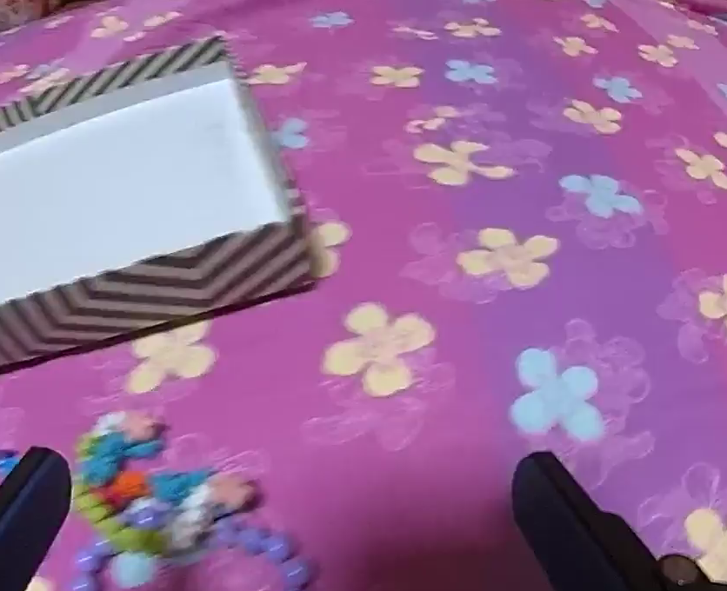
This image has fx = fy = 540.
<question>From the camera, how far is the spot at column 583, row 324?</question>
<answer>It's about 0.202 metres away.</answer>
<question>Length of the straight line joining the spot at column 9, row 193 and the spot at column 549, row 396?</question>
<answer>0.328 metres</answer>
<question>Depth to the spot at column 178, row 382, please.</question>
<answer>It's roughly 0.193 metres from the lens.</answer>
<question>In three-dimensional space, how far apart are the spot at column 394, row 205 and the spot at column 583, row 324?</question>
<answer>0.105 metres or so.</answer>
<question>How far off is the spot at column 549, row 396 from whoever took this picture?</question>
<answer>It's about 0.182 metres away.</answer>
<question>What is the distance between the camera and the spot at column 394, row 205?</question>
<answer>It's about 0.253 metres away.</answer>
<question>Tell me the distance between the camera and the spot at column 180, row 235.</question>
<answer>0.245 metres from the camera.</answer>
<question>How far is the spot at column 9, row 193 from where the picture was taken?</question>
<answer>Roughly 0.284 metres from the viewpoint.</answer>
